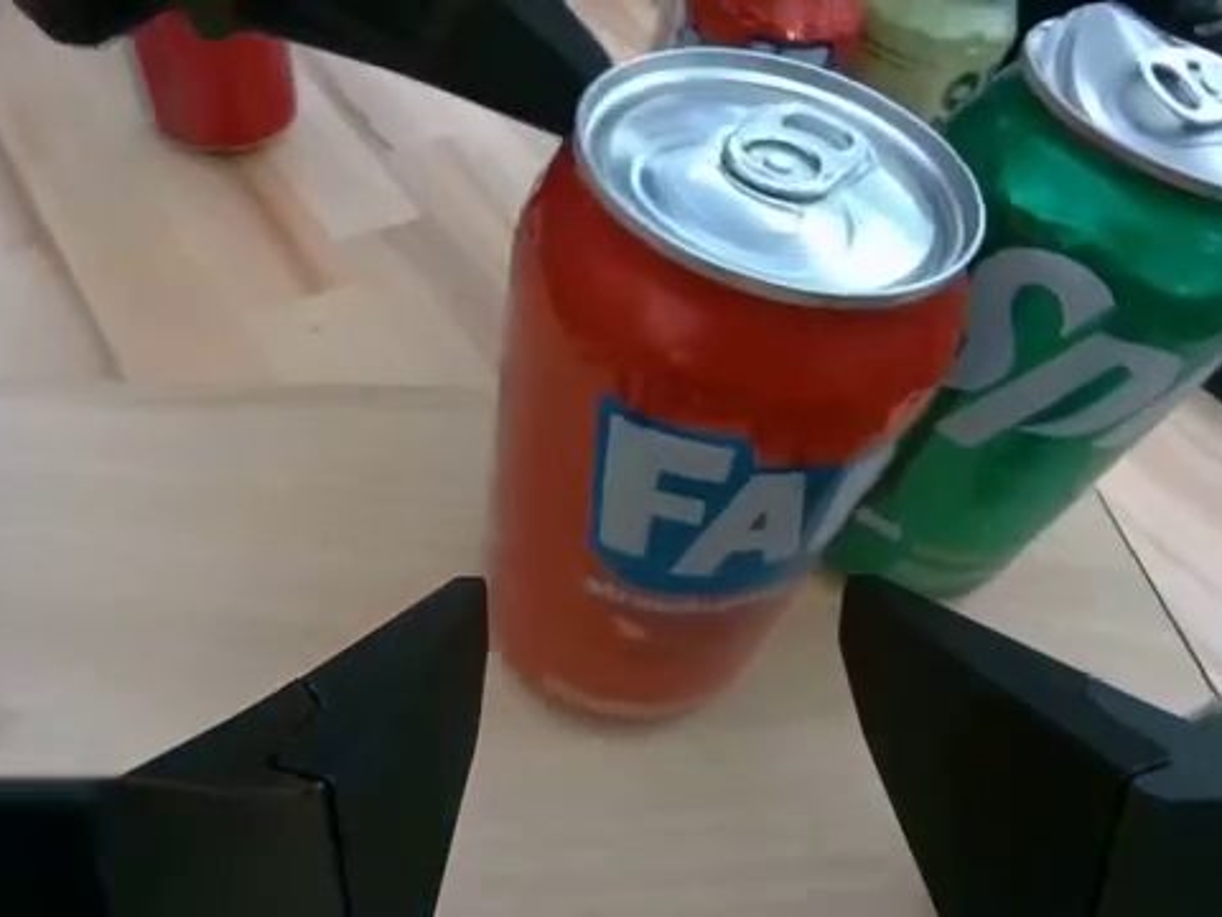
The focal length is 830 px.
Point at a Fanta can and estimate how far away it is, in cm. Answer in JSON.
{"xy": [719, 383], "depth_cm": 10.0}
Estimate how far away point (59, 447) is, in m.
0.206
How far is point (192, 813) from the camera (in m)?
0.042
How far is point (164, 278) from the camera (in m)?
0.309
